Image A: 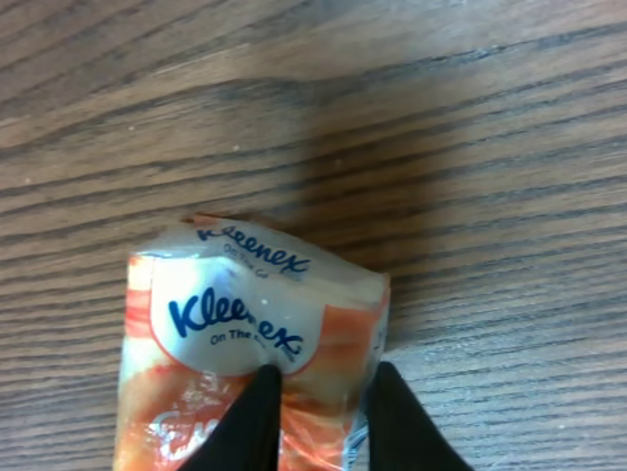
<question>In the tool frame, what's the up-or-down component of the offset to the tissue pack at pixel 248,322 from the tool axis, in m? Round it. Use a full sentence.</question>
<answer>Measured in the wrist cam image, the tissue pack at pixel 248,322's vertical distance from the end effector's aim line is 0.02 m up.</answer>
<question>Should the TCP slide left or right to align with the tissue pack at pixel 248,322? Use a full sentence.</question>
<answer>Aligning the TCP with the tissue pack at pixel 248,322 requires a shift to the left.</answer>
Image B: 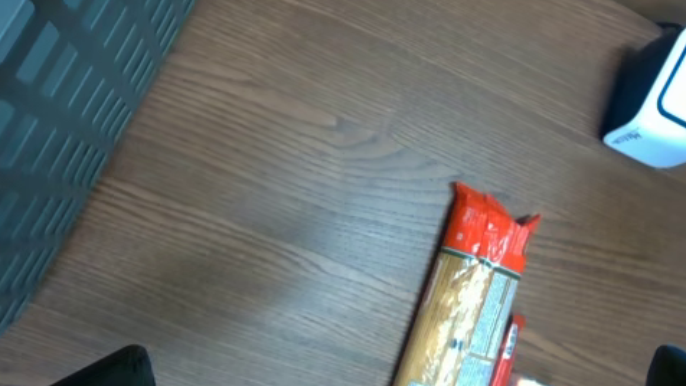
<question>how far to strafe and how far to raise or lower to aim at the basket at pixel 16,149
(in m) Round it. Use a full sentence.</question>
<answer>The in-plane displacement between the gripper axis and the basket at pixel 16,149 amounts to 0.17 m to the left and 0.00 m up.</answer>
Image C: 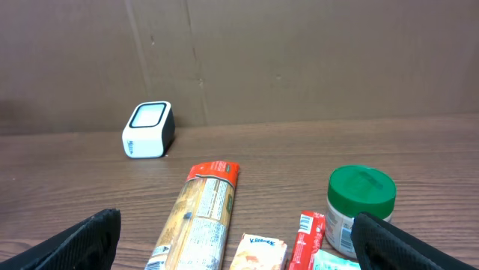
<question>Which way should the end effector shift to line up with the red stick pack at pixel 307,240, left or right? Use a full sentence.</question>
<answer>To grasp the red stick pack at pixel 307,240, the jaws have to slide right.</answer>
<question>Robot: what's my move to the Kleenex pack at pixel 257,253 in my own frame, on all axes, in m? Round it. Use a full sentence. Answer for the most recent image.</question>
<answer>Expressed in the hand's own frame, the displacement to the Kleenex pack at pixel 257,253 is 0.02 m to the right, 0.15 m down and 0.11 m forward.</answer>
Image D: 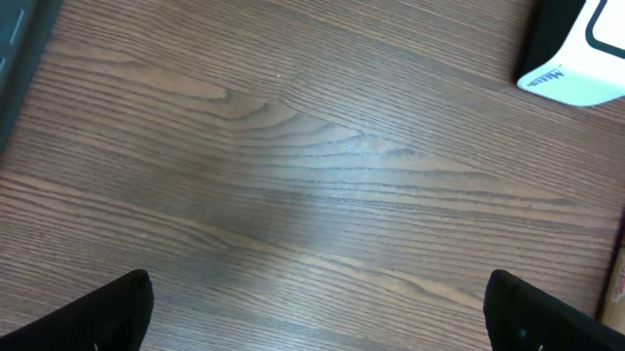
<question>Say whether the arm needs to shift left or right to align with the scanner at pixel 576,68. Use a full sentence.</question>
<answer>Relative to the end effector, the scanner at pixel 576,68 falls on the right.</answer>
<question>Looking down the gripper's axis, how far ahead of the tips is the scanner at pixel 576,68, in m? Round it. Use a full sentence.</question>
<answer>Along the gripper's pointing direction, the scanner at pixel 576,68 lies ahead of the fingertips by 0.21 m.</answer>
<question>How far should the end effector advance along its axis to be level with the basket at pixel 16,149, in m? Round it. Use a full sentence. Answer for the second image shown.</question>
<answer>Looking down the gripper's axis, the fingertips are behind the basket at pixel 16,149 by 0.12 m.</answer>
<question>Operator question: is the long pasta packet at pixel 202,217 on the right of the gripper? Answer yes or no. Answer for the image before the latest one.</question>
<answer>no</answer>
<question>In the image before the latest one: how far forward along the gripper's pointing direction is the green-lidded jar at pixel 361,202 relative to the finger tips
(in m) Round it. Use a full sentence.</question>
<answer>In the gripper's forward direction, the gap from the tips to the green-lidded jar at pixel 361,202 measures 0.12 m.</answer>
